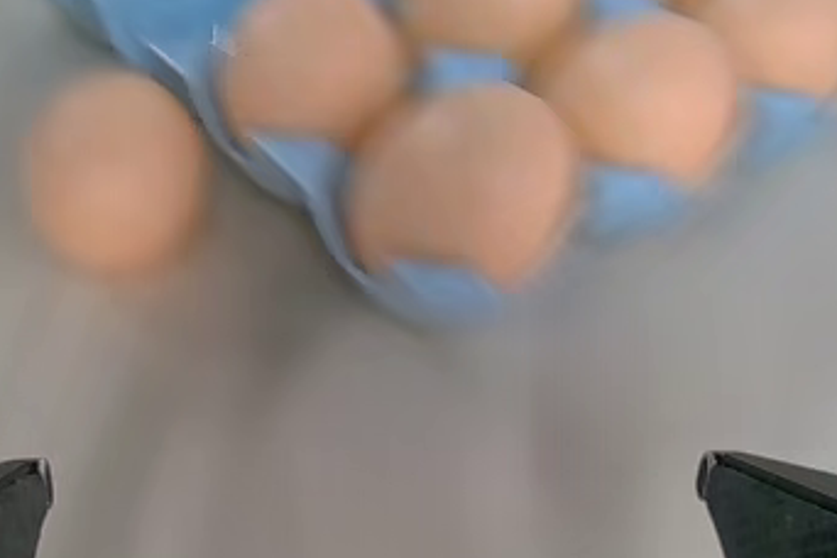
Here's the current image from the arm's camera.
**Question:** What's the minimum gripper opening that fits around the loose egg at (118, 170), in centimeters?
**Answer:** Roughly 3.9cm

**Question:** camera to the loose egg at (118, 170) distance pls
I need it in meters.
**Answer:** Roughly 0.200m

